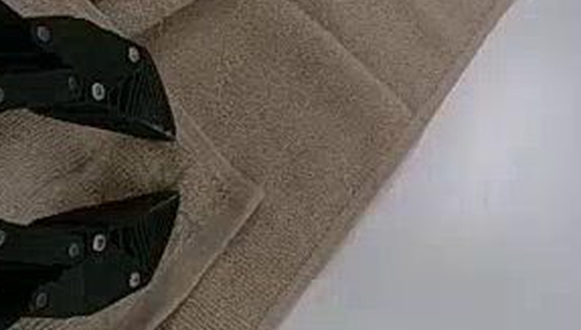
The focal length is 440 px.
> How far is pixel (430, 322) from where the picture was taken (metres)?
The camera is 0.231 m from pixel (430, 322).
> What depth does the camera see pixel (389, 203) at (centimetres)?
That's 24.3 cm.
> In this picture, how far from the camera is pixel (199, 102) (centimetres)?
I'd estimate 22.9 cm.
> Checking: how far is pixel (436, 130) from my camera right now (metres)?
0.267 m, roughly.
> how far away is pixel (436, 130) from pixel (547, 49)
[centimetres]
Straight line: 13.1 cm.
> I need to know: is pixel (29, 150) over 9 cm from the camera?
Yes
